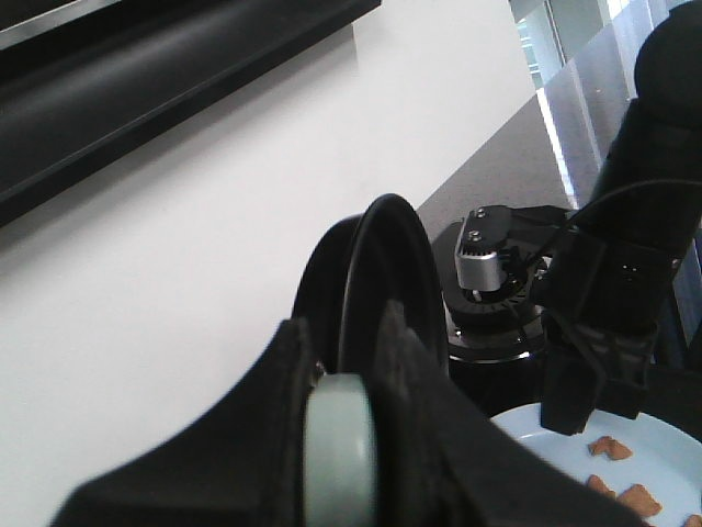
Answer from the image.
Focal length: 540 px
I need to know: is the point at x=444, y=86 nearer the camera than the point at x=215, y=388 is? no
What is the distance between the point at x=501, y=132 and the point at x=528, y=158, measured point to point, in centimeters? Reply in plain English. Looks like 16.8 centimeters.
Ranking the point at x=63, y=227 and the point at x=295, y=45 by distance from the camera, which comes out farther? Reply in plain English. The point at x=295, y=45 is the more distant one.
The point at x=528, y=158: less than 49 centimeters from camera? no
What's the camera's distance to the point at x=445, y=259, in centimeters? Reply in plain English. Estimated at 68.4 centimeters.
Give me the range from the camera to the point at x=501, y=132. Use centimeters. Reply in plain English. It's about 103.6 centimeters away.
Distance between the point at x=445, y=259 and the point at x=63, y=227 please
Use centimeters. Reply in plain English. Roughly 43.2 centimeters.
